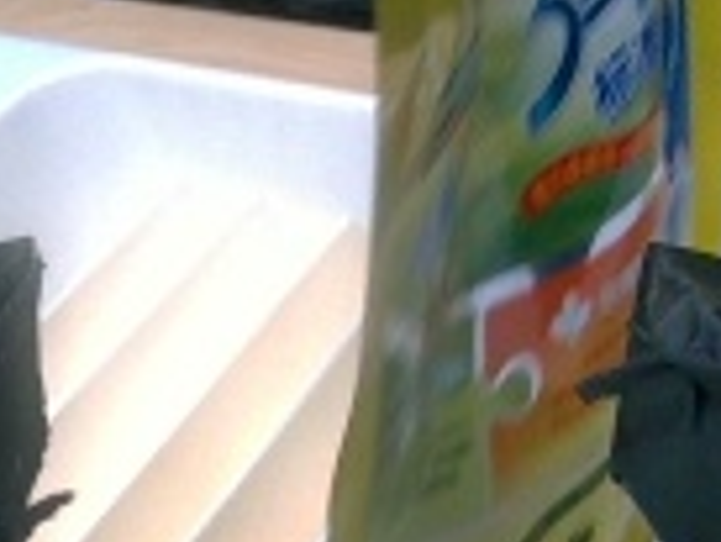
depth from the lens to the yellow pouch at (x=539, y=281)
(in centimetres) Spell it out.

fifteen centimetres

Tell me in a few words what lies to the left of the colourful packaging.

a white ridged tray

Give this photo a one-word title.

Packaging

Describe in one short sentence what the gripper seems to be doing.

The gripper seems to be handling a shiny printed package close to a ridged white tray.

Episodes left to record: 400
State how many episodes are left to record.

400 episodes

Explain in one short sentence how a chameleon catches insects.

A chameleon shoots out its long, sticky tongue to catch insects.

